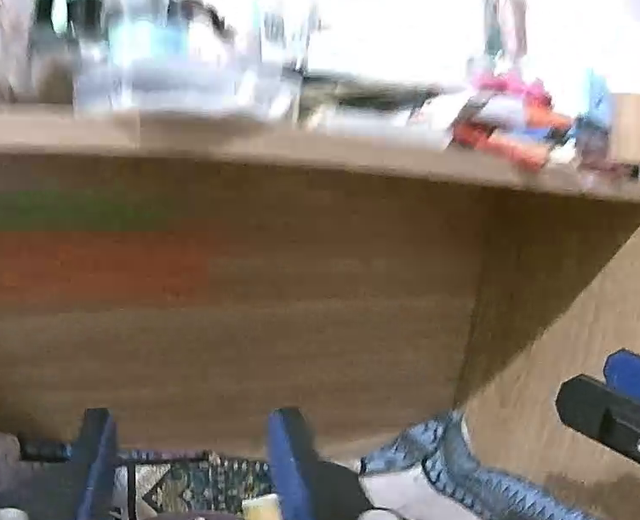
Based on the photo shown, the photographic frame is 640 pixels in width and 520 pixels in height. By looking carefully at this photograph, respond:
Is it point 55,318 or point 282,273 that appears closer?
point 55,318

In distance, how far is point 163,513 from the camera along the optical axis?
16.78 inches

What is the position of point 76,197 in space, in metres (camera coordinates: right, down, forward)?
(-0.188, -0.051, 0.374)

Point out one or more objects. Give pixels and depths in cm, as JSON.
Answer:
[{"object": "wooden shelf", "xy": [111, 142], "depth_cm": 18.2}]

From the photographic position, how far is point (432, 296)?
568mm

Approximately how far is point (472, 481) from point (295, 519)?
54.8 cm

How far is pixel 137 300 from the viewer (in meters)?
0.416

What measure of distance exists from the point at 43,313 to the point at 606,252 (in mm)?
502

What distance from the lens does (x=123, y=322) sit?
0.414 metres

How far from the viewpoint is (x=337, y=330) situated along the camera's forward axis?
20.42 inches

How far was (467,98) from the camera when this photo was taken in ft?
0.869

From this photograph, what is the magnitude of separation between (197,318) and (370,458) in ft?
0.799

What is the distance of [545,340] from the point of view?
1.652ft

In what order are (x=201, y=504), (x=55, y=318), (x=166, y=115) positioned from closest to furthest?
(x=166, y=115), (x=55, y=318), (x=201, y=504)

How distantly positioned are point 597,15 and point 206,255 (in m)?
0.488

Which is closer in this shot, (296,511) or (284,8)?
(296,511)

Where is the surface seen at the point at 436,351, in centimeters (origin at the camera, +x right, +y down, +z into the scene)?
(13.7, 10.3, 58.9)

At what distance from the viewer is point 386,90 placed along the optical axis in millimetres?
271
